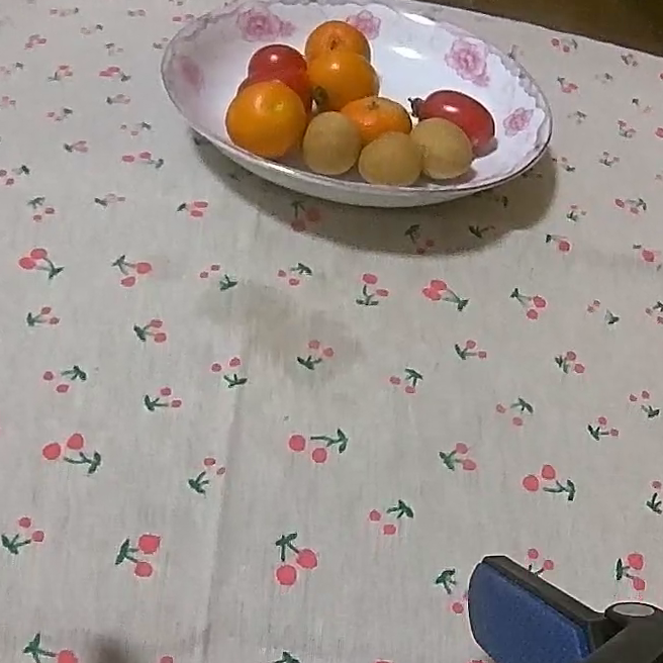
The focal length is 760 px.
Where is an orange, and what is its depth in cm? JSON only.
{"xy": [266, 118], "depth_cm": 30.2}
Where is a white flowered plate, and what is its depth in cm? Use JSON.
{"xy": [417, 55], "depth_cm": 38.6}
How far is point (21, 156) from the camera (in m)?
0.335
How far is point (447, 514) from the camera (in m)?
0.237
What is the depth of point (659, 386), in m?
0.272
